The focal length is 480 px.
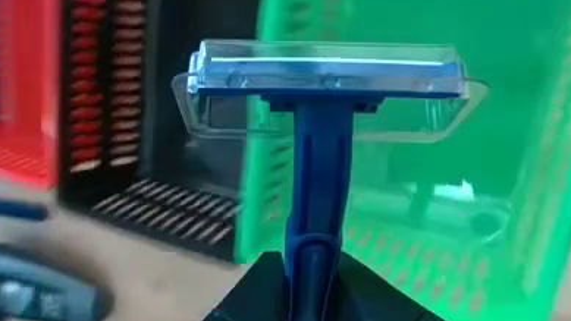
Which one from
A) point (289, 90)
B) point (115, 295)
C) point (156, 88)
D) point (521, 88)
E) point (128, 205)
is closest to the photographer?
point (289, 90)

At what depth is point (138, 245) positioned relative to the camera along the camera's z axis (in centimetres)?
29.2

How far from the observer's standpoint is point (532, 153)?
0.20 m

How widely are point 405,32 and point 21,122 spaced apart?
0.25 meters

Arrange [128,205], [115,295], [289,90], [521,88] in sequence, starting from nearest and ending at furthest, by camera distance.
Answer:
[289,90] < [521,88] < [128,205] < [115,295]

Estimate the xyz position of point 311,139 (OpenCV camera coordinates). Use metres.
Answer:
(0.004, -0.003, 0.079)

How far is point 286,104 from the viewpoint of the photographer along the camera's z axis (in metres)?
0.08

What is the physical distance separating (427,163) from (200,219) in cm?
11.0

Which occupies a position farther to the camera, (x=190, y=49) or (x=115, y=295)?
(x=115, y=295)

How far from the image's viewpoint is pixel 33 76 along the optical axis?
0.30 metres

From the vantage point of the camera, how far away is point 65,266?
12.53 inches

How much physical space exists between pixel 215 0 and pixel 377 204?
5.13 inches

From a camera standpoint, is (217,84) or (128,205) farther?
(128,205)

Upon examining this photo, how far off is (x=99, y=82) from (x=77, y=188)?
0.182 ft

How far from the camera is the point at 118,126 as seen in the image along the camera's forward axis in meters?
0.26

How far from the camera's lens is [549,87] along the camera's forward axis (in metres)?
0.19

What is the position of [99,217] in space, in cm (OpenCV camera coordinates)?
(-9.2, 2.8, 23.2)

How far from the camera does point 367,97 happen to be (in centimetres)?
7.4

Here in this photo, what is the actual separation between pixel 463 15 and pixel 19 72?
265mm

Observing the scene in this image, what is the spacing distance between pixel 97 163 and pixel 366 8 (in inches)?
6.16

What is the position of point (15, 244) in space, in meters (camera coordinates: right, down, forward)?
(-0.198, 0.061, 0.338)

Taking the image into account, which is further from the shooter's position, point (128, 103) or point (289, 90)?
point (128, 103)

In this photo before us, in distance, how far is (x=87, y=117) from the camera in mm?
243
